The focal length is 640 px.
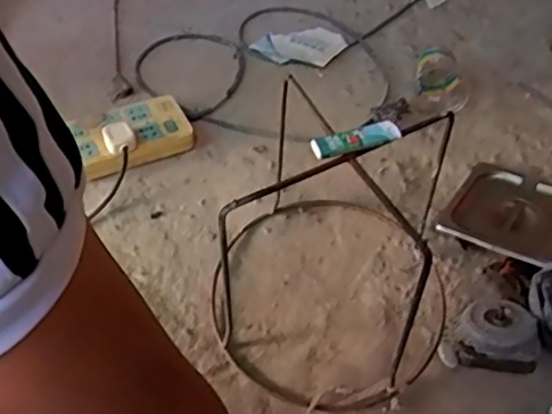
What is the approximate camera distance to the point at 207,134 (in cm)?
94.4

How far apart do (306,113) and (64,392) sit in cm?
72.8

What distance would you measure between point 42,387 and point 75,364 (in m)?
0.014

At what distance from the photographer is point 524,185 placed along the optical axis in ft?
2.967

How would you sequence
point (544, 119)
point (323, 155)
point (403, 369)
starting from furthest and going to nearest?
1. point (544, 119)
2. point (403, 369)
3. point (323, 155)

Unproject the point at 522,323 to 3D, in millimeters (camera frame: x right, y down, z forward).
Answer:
(274, 129, 711)

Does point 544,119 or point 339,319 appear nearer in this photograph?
point 339,319

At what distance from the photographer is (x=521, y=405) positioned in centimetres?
70.5

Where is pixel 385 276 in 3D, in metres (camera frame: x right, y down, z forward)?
(0.139, 0.089, 0.813)

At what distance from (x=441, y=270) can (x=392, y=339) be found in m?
0.123

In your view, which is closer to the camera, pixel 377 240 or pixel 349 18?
pixel 377 240

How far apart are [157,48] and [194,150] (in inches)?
11.42

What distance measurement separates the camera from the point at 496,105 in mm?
1015

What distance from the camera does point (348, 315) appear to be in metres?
0.772

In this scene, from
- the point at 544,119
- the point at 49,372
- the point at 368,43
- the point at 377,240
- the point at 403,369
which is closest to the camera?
the point at 49,372

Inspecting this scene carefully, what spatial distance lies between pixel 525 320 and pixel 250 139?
448 mm

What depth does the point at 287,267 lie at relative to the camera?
80.5 centimetres

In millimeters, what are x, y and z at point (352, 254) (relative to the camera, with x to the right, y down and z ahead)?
(98, 61, 827)

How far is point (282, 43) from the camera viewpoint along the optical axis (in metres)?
1.089

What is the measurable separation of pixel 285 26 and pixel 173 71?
0.221 meters

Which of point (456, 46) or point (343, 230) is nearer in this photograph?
point (343, 230)

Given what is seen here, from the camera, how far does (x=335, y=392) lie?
2.332 ft

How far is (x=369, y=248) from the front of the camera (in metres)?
0.826
